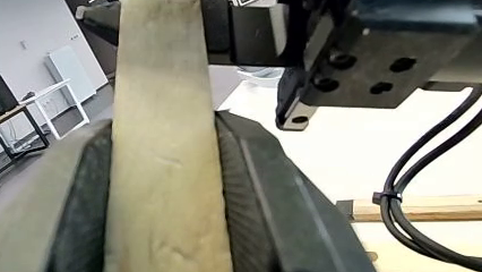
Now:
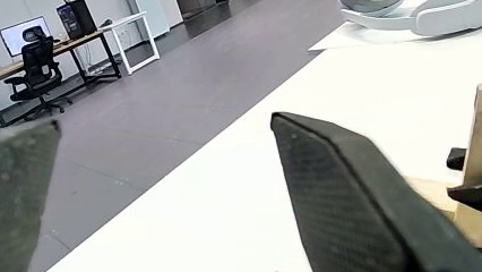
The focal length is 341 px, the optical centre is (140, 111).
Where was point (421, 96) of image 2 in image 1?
[307, 150]
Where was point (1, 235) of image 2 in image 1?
on the gripper
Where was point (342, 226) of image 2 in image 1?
on the gripper
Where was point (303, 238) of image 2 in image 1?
on the gripper
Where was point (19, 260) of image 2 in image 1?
on the gripper
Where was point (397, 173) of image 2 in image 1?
on the gripper
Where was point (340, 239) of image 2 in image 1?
on the gripper
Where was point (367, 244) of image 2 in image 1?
on the gripper
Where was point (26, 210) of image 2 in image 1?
on the gripper
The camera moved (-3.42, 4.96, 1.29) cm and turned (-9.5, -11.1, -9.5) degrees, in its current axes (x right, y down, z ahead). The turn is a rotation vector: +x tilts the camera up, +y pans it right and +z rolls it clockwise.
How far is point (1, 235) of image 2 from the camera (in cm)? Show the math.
Match in image 1: it moves with the camera, so can't triangulate
Depth ≈ 6.9 cm
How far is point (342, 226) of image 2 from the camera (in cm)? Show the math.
Match in image 1: it moves with the camera, so can't triangulate
Depth ≈ 6.6 cm
